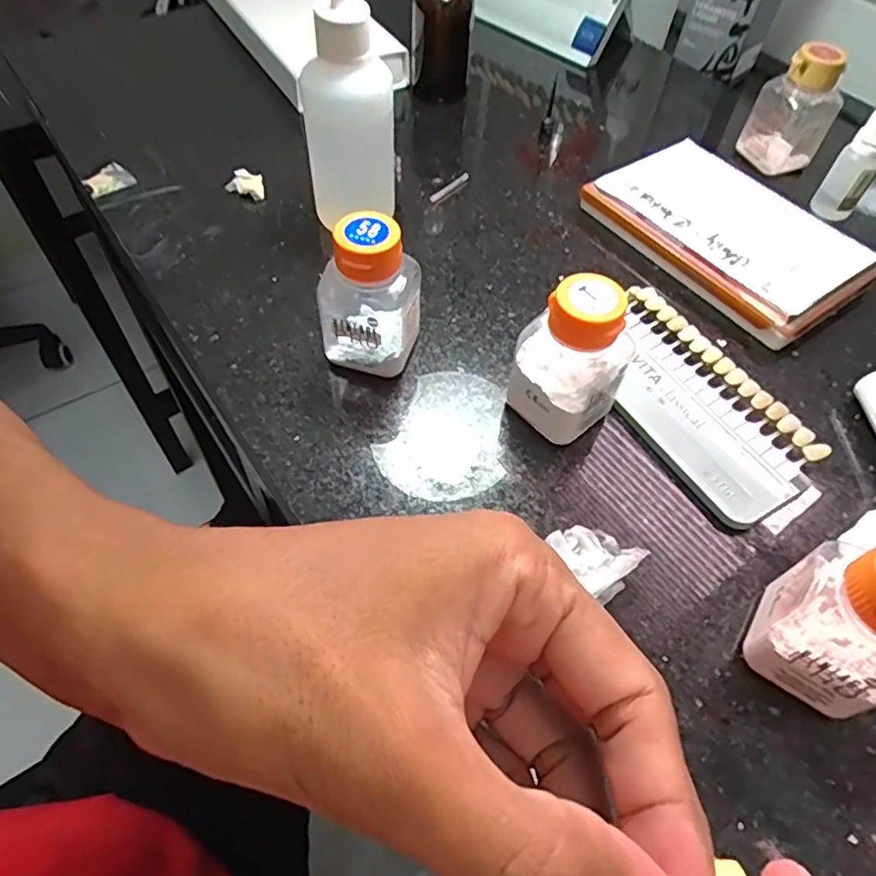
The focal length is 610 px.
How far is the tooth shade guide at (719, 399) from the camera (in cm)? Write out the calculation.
Endpoints: (627, 320), (818, 494)
Physical span ≈ 12.8 cm
Apparent span = √((818 − 627)² + (494 − 320)²) = 258 px
Distance = focal length × physical span ÷ apparent span = 610 × 12.8 ÷ 258 = 30.3 cm
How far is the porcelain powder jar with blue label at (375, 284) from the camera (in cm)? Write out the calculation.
Endpoints: (374, 210), (367, 374)
Physical span ≈ 7.7 cm
Apparent span = √((374 − 367)² + (374 − 210)²) = 164 px
Distance = focal length × physical span ÷ apparent span = 610 × 7.7 ÷ 164 = 28.6 cm
